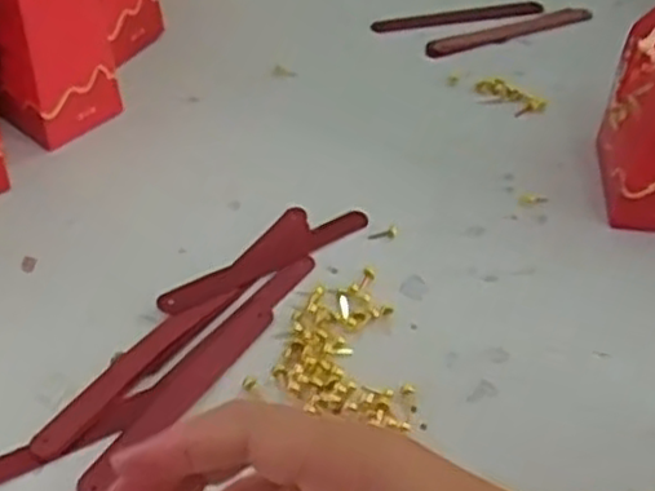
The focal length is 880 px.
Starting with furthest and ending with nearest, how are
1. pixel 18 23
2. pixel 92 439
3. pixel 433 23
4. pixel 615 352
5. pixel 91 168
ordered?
pixel 433 23 > pixel 91 168 > pixel 18 23 > pixel 615 352 > pixel 92 439

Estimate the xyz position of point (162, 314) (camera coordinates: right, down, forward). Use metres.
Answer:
(-0.083, 0.035, 0.438)

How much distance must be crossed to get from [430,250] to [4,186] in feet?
0.824

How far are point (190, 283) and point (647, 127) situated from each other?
24.8cm

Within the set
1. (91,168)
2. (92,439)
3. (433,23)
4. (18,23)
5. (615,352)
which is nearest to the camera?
(92,439)

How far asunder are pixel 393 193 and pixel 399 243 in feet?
0.140

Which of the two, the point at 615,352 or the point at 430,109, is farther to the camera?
the point at 430,109

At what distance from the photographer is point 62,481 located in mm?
369

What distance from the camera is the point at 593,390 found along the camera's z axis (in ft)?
1.361

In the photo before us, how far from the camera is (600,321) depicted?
44.6cm

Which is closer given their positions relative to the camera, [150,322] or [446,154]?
[150,322]

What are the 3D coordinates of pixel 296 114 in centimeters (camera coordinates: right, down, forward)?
(-2.1, -8.8, 59.0)

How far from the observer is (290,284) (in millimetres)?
463

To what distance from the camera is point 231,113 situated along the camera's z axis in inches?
23.03

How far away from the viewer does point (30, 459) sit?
377mm

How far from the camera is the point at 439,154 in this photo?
1.823 feet

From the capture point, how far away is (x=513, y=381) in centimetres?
41.9

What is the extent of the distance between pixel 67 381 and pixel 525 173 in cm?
29.0

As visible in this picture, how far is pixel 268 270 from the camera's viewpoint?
1.530ft

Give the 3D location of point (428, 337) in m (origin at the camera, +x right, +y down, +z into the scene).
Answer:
(0.049, 0.046, 0.435)

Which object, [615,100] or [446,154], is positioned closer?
[615,100]

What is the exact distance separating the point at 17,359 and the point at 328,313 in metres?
0.154

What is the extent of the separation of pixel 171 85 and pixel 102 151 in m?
0.071
